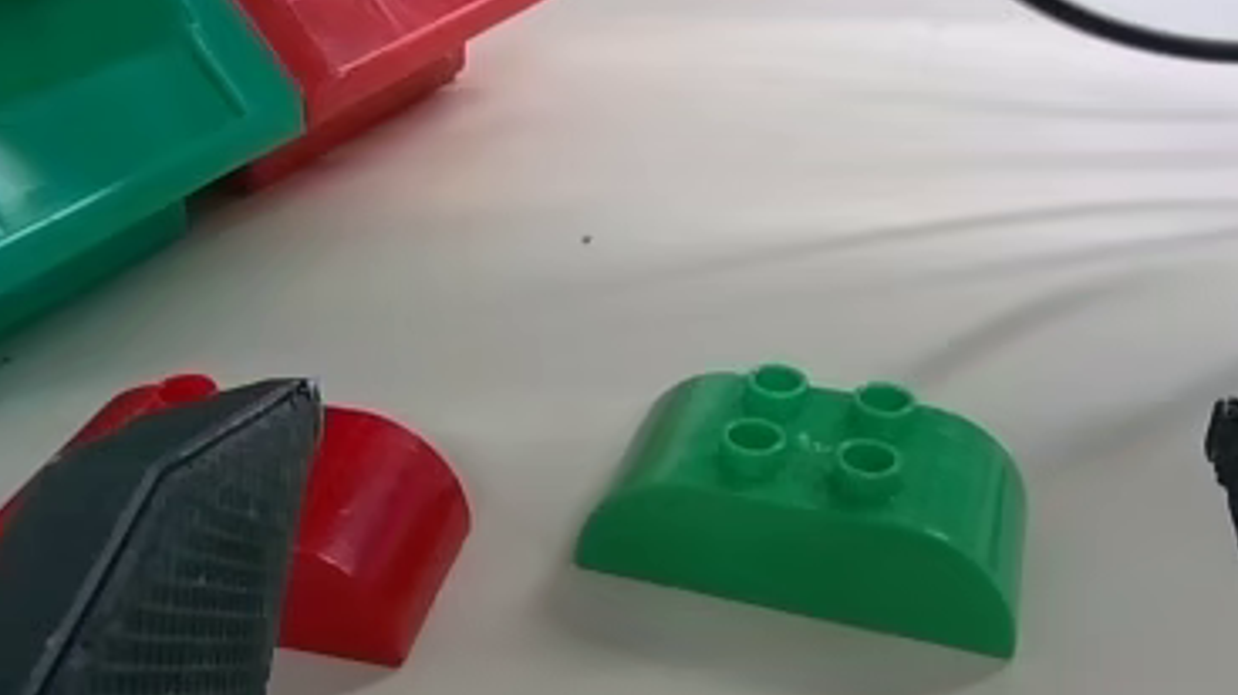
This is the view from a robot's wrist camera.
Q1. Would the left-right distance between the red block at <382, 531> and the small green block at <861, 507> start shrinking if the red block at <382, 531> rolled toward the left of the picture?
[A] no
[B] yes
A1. [A]

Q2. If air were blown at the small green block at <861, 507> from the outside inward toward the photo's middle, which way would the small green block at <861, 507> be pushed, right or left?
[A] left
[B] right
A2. [A]

